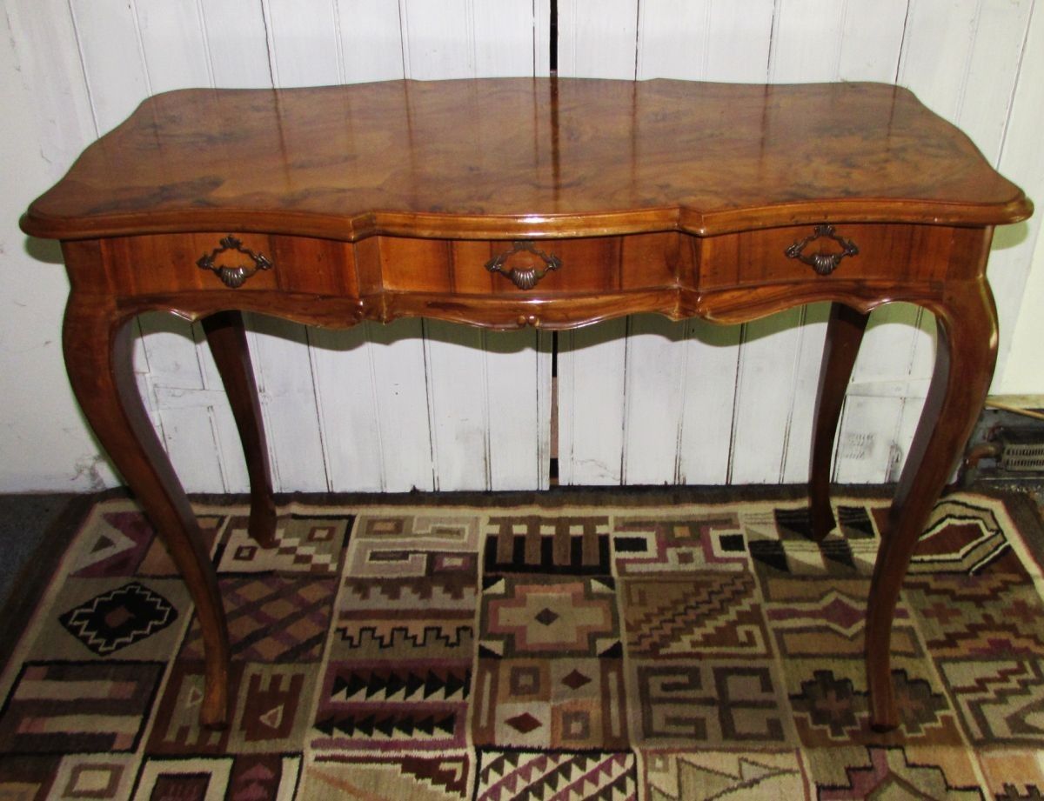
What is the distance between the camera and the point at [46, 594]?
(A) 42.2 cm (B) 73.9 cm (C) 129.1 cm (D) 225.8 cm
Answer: (D) 225.8 cm
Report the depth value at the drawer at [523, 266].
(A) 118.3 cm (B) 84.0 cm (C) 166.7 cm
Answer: (C) 166.7 cm
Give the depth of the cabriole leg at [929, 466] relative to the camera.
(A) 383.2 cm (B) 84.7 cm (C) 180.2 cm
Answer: (C) 180.2 cm
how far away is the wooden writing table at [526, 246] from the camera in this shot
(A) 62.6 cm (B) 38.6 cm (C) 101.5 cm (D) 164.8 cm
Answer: (D) 164.8 cm
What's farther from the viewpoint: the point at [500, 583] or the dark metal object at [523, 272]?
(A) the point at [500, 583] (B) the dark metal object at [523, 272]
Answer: (A) the point at [500, 583]
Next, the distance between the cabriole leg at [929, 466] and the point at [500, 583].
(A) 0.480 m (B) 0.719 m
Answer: (B) 0.719 m
